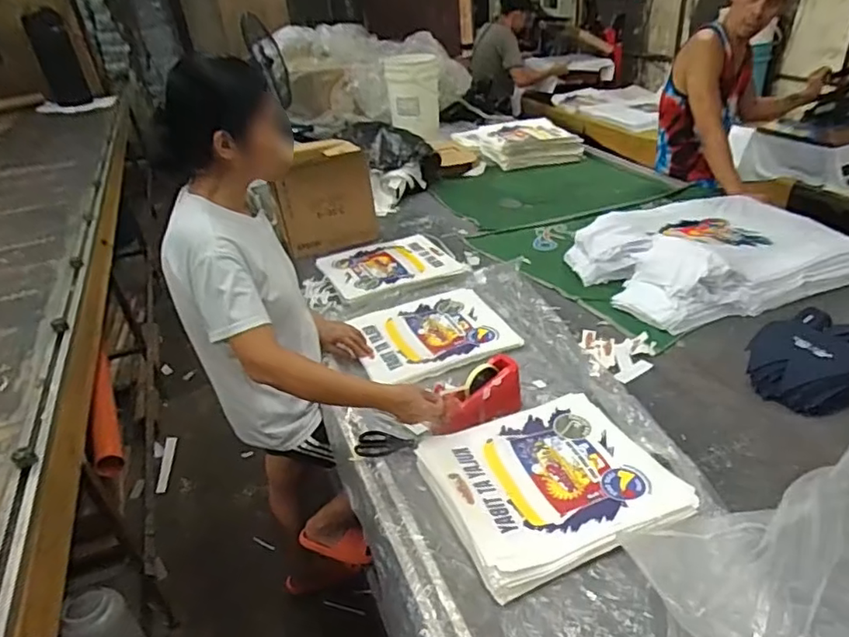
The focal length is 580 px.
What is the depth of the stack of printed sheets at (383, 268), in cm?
181.0
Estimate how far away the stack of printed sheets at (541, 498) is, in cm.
103.1
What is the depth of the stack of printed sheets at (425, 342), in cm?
147.3
